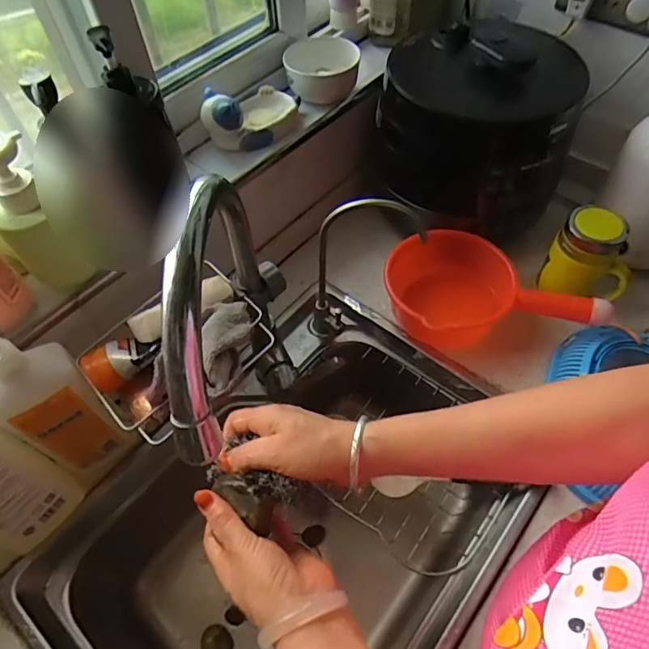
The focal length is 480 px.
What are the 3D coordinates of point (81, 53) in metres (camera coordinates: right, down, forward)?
(-0.267, -0.297, 0.529)

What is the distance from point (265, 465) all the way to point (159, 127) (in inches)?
15.05

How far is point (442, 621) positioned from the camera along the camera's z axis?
0.53 meters

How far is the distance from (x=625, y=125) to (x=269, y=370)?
2.283ft

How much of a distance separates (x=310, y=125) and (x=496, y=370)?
44.6 cm

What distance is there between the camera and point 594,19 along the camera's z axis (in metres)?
0.69

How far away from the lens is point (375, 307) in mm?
743

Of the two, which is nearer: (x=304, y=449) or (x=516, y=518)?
(x=304, y=449)

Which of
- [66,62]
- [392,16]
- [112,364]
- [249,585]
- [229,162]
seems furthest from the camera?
[392,16]

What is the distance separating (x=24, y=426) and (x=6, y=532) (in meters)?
0.13

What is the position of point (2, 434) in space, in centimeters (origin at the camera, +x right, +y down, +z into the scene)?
(-31.3, 10.6, 46.7)

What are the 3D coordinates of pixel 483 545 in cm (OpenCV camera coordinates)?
(18.8, 26.1, 57.0)

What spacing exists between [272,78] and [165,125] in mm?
240

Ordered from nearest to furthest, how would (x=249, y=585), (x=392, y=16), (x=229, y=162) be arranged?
(x=249, y=585), (x=229, y=162), (x=392, y=16)

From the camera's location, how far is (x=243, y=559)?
0.36 meters

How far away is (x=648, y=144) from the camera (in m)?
0.64

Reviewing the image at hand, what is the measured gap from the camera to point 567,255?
633 mm

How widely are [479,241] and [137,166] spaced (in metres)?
0.46

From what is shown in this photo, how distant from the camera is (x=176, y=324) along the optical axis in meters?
0.29

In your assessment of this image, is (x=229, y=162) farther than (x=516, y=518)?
Yes

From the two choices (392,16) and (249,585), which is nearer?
(249,585)

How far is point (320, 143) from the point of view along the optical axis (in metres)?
0.72

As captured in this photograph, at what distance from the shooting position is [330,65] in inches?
28.32
